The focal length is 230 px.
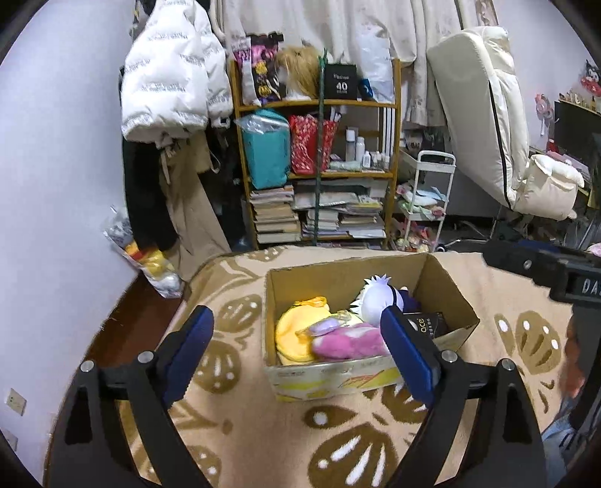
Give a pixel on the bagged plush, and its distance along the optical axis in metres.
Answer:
(156, 266), 0.888 metres

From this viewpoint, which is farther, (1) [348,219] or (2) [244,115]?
(1) [348,219]

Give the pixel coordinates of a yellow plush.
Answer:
[295, 327]

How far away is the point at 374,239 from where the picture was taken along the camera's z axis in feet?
3.893

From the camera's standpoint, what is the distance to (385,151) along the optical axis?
1095 millimetres

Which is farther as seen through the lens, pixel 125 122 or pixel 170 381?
pixel 125 122

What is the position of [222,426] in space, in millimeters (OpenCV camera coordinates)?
(-102, 239, 222)

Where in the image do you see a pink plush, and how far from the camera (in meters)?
(348, 340), 0.211 meters

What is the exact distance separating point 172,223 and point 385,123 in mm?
1123

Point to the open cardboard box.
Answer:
[340,280]

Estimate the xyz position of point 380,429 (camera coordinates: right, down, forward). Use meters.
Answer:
(0.099, 0.227, 0.205)

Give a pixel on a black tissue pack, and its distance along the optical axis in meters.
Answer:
(427, 325), 0.240 meters

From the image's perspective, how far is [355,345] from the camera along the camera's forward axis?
201 mm

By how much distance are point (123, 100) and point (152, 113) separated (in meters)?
0.128

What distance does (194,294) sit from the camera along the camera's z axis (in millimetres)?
473

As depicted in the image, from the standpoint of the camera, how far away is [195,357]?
82 millimetres

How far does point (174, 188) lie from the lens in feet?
2.693

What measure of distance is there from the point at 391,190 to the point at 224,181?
0.801 meters

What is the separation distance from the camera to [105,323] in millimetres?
726

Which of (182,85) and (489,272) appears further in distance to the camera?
(182,85)

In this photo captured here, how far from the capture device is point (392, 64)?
0.721 meters

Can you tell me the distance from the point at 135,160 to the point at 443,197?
51.94 inches
